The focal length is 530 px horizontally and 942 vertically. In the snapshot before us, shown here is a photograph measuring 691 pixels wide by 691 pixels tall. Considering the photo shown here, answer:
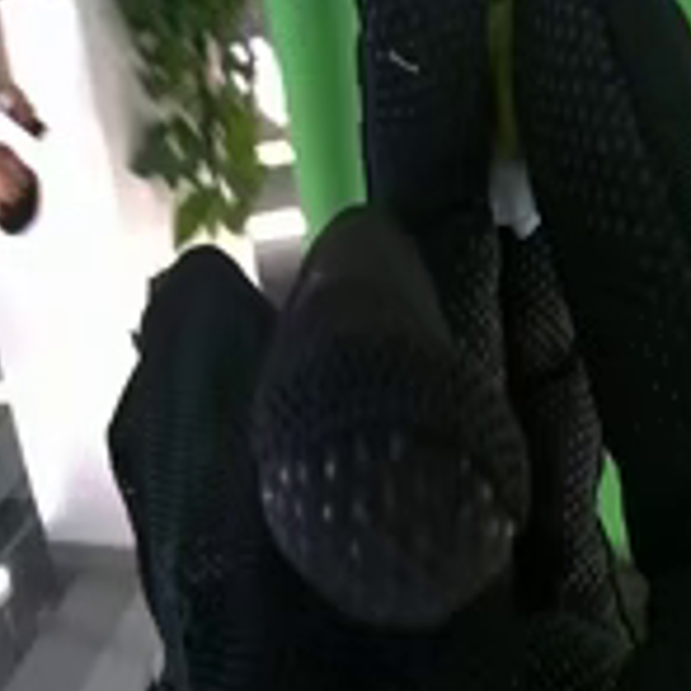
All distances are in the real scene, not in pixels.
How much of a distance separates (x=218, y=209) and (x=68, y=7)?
87.3 centimetres

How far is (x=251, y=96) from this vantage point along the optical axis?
284.8 centimetres

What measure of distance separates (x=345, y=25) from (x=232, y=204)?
1.776 meters

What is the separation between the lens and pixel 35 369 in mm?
3067

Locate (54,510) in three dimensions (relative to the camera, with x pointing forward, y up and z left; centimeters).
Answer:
(328.0, -54.6, 172.1)

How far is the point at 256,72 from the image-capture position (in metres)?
2.849

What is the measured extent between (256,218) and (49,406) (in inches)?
51.16

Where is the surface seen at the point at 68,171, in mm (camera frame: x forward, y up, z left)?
(2721, 492, 1381)

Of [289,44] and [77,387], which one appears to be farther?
[77,387]

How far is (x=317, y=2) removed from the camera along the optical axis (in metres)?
1.248

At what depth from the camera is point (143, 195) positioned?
2.831 m

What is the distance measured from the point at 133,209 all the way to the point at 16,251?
0.679 m

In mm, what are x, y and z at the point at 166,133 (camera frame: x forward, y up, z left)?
(2845, 631, 938)

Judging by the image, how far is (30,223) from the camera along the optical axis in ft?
7.473

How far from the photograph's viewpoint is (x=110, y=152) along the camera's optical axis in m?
2.675

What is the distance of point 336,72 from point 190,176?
70.98 inches

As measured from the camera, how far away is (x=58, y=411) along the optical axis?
309.3 cm

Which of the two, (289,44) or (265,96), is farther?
(265,96)

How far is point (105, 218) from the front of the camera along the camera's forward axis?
2.737 m

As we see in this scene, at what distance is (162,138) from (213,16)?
18.11 inches
